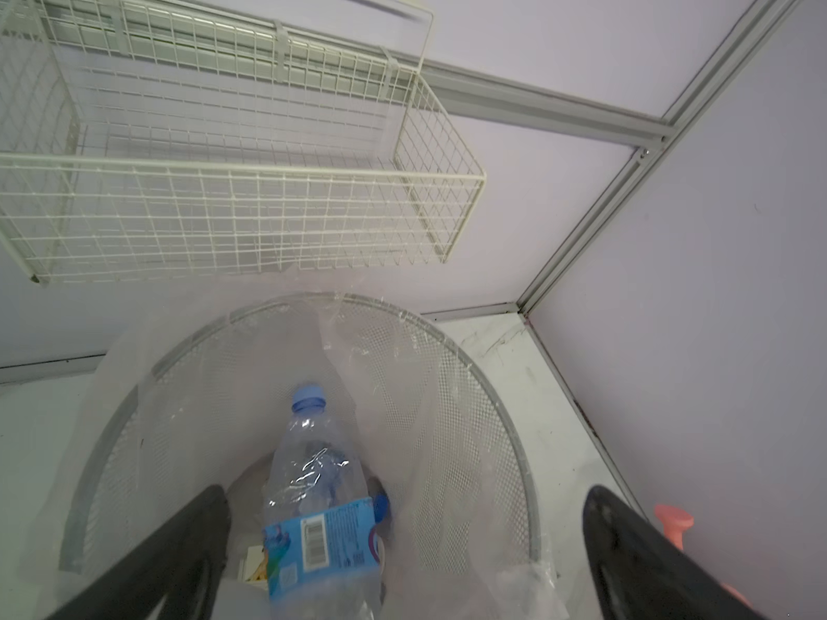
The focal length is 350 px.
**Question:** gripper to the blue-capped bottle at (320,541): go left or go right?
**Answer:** left

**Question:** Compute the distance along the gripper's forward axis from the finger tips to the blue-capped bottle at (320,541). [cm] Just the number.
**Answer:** 9.0

